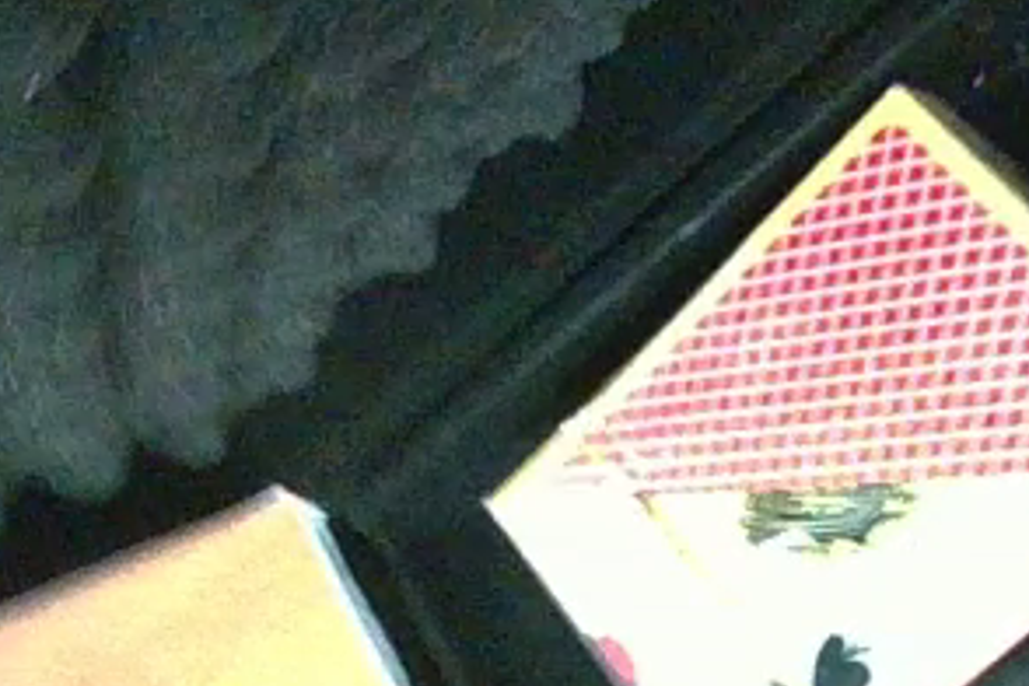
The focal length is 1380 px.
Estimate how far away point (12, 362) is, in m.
0.165
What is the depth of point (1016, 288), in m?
0.175
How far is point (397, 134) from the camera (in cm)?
17.9
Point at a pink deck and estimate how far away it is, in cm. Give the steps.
Location: (908, 467)
Edge pixels: (680, 309), (1014, 643)
Size in pixels = √((1014 − 680)² + (643 − 309)²) = 472 px
True size ≈ 6.4 cm
Depth = focal length × true size ÷ size in pixels = 1380 × 6.4 ÷ 472 = 18.7 cm
